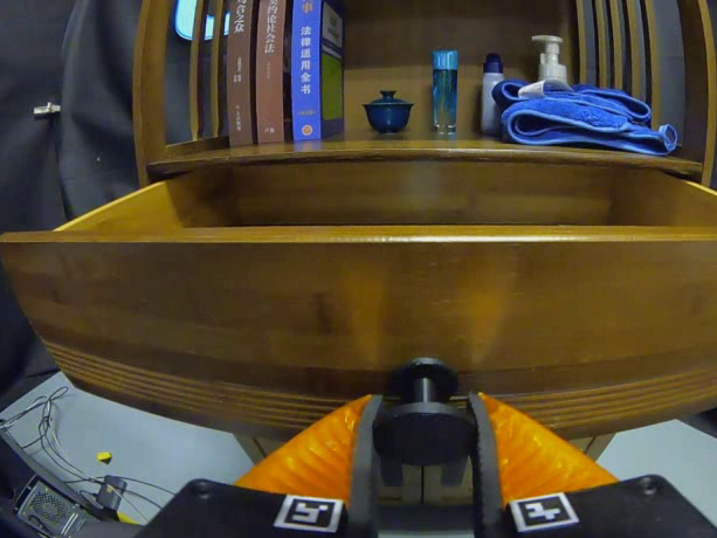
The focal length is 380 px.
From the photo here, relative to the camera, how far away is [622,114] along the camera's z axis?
0.891ft

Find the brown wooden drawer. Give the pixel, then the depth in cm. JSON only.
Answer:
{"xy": [421, 304], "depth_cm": 15.0}

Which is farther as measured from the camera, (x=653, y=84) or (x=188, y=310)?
(x=653, y=84)

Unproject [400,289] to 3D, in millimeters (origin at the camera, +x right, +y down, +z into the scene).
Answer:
(16, 9, 148)

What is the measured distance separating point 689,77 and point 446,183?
282 millimetres

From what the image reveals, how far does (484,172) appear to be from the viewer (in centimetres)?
34.2

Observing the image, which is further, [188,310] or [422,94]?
[422,94]

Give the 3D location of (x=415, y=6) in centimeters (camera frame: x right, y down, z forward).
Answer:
(7.6, -53.9, 52.9)

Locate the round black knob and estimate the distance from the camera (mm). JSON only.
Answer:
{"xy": [424, 423], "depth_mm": 119}

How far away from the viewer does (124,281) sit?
0.167 meters

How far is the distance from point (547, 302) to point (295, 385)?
0.123m

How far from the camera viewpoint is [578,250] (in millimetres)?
128

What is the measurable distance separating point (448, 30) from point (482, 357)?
2.186 feet

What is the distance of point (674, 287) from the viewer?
12.5 centimetres

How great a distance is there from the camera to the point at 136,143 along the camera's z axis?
31.1cm

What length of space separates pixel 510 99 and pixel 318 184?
0.218m

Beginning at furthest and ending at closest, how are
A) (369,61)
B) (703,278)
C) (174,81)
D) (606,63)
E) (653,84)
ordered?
1. (174,81)
2. (369,61)
3. (606,63)
4. (653,84)
5. (703,278)

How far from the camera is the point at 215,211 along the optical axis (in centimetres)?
36.4

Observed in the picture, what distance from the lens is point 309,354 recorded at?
169 millimetres
